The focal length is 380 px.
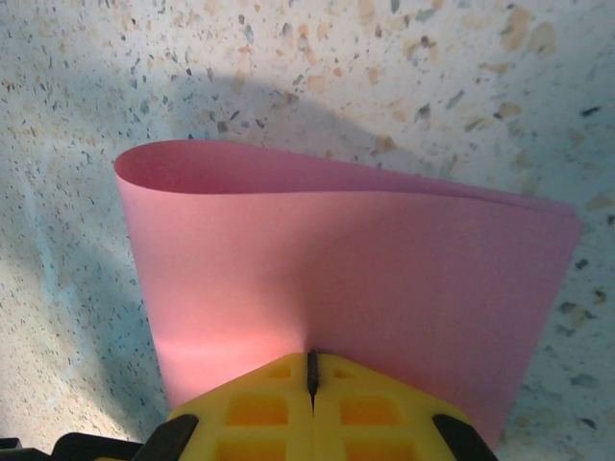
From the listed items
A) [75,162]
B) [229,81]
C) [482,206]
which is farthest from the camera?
[75,162]

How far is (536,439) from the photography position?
0.230ft

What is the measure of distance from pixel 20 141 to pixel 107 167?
58 mm

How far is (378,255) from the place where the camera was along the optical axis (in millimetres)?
78

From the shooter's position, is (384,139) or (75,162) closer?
(384,139)

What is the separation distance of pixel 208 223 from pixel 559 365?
81 mm

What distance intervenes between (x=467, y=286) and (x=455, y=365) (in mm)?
18

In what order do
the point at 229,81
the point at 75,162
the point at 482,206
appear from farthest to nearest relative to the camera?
the point at 75,162 > the point at 229,81 > the point at 482,206

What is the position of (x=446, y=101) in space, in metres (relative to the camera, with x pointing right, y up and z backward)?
(0.023, 0.022, -0.062)

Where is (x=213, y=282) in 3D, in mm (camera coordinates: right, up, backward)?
(-26, -13, -104)

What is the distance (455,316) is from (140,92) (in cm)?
9.6

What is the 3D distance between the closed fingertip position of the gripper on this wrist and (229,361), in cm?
3.2

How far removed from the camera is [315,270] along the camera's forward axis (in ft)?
0.282

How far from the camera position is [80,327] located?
0.167 meters

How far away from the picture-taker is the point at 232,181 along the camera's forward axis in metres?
0.091

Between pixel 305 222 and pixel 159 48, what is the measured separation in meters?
0.058

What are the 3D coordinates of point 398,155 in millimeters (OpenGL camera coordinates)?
(16, 15, -69)

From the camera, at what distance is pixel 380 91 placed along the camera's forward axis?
0.067 metres

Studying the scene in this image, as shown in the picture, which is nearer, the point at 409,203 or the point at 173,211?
the point at 409,203

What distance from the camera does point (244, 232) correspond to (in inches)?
3.66

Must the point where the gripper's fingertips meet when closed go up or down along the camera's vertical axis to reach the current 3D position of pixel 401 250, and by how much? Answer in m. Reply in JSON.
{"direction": "up", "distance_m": 0.031}

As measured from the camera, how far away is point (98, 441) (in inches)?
5.08

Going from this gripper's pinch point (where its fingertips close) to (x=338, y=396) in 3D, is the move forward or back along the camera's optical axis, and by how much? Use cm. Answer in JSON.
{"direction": "back", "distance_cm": 2.3}

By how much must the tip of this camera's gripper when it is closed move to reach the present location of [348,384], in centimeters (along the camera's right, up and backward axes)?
(0.6, 0.5, 1.9)

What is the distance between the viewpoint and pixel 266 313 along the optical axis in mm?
97

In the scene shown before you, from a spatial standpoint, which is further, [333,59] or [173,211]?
[173,211]

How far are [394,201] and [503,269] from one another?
0.074 ft
